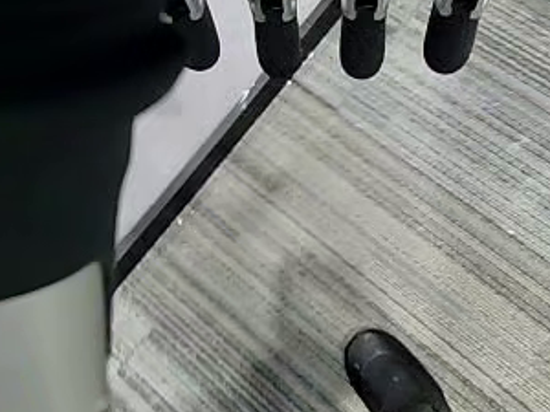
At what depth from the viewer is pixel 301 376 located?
1.987 ft

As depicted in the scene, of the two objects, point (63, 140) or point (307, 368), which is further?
point (307, 368)

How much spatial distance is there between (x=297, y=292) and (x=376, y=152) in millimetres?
179

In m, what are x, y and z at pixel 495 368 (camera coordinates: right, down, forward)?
(0.221, 0.163, 0.567)

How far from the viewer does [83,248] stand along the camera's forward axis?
0.219 ft

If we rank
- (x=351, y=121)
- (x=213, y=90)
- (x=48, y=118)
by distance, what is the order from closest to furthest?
(x=48, y=118)
(x=213, y=90)
(x=351, y=121)

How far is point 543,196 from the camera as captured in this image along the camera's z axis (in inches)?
23.29

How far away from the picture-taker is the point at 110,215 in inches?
2.87

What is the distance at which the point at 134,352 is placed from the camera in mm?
650

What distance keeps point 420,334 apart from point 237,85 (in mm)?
324

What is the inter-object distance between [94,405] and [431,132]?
1.955 feet

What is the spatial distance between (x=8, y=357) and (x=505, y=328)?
580 millimetres

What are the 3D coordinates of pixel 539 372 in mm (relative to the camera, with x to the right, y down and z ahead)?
(262, 164, 558)

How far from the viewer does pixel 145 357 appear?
64.6 cm

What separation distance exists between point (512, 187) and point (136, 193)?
1.286 feet

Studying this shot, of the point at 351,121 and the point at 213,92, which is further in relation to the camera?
the point at 351,121

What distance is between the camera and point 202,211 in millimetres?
672

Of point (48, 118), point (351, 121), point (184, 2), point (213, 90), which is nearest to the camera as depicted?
point (48, 118)

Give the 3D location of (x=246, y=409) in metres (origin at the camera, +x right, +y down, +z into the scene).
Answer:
(-0.029, 0.212, 0.610)

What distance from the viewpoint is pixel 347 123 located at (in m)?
0.658

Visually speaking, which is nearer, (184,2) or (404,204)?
(184,2)

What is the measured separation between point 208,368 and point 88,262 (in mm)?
586

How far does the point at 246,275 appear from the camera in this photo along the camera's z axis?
0.643 meters
